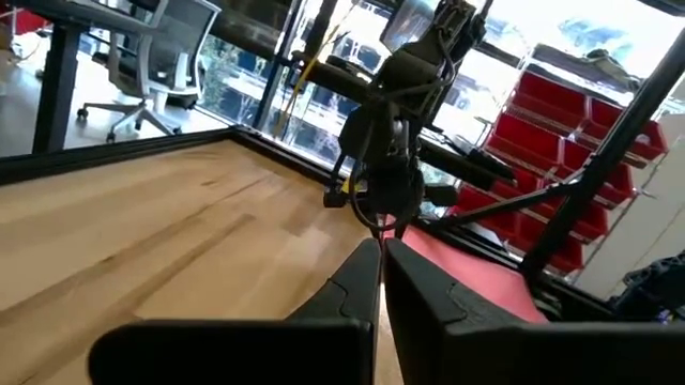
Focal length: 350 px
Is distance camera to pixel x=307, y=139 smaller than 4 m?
Yes.

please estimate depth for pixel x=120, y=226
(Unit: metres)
From the lens, pixel x=120, y=226 is about 0.353 m away.

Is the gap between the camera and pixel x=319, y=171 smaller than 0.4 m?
No.

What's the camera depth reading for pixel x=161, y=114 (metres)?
Pixel x=161, y=114 is at a depth of 2.567 m.

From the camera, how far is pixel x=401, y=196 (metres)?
The distance between the lens and pixel x=401, y=196 is 0.453 m.

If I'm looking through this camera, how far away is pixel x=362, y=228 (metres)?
From the look of it, pixel x=362, y=228 is 0.594 m from the camera.

